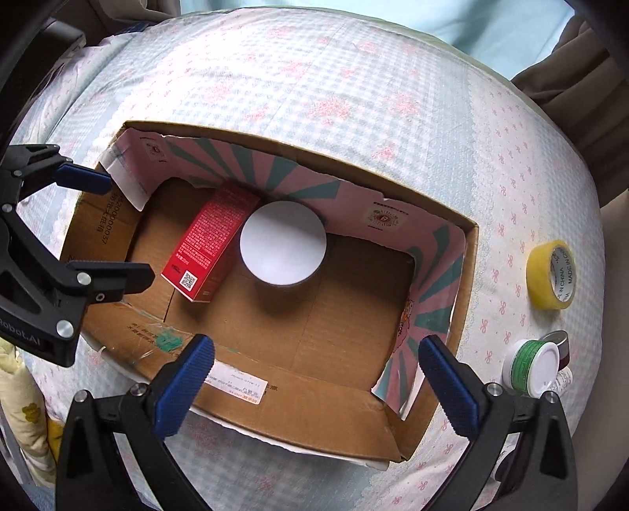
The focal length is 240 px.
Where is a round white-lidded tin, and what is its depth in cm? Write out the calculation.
Location: (283, 249)
Edges: (263, 281), (302, 204)
Size in the image = sqrt((302 - 263)^2 + (281 - 204)^2) = 86 px
Actual size: about 6.8 cm
Distance from the camera = focal length * actual size / size in the image = 240 * 6.8 / 86 = 19.0 cm
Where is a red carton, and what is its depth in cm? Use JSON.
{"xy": [208, 240], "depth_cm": 18.4}
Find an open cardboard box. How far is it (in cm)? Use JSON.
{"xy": [315, 397], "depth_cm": 16.3}
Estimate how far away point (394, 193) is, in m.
0.14
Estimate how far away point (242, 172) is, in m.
0.18
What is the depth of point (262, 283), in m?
0.22
